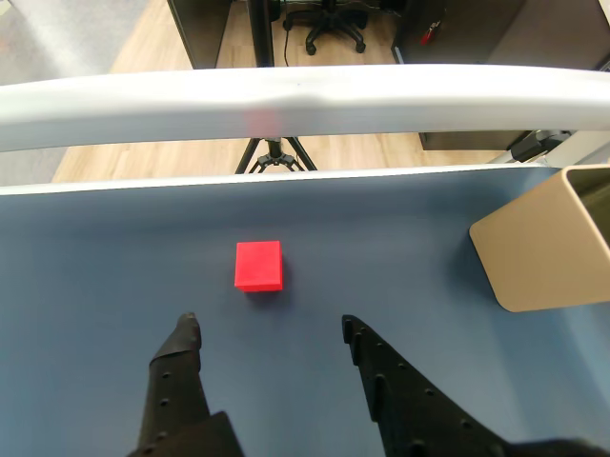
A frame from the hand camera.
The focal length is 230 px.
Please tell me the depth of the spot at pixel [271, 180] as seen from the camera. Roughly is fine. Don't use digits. Twenty-two centimetres
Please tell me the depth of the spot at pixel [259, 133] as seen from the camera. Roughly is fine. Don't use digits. Eighteen centimetres
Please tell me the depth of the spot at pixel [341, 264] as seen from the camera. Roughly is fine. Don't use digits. Nineteen centimetres
